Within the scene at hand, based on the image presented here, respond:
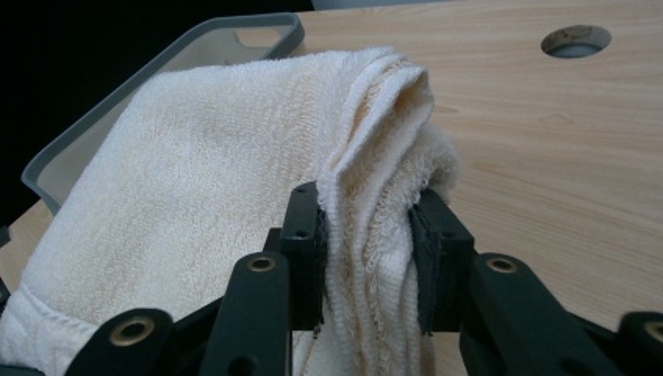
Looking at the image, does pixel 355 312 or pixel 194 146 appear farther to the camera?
pixel 194 146

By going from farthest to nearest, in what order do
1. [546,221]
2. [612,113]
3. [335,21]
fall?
[335,21] > [612,113] > [546,221]

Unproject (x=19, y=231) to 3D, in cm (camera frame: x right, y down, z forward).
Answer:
(-41.6, 5.8, 45.1)

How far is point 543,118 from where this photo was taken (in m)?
0.25

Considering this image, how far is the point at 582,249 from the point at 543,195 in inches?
1.61

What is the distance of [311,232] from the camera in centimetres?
7.5

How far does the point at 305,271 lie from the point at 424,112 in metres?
0.05

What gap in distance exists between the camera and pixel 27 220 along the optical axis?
46.3 cm

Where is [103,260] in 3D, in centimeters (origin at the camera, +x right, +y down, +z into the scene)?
(-8.8, 2.8, 13.1)

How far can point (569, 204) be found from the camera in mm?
205

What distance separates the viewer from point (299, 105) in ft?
0.37

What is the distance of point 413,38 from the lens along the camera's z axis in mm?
387

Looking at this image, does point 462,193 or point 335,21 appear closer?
point 462,193

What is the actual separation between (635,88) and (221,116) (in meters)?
0.28

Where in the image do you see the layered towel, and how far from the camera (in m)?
[368,253], 0.085 m

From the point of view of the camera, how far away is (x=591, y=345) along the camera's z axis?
4.8 centimetres

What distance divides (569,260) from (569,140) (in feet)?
0.30

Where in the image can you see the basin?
[130, 91]

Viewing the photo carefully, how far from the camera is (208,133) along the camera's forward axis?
14.0cm
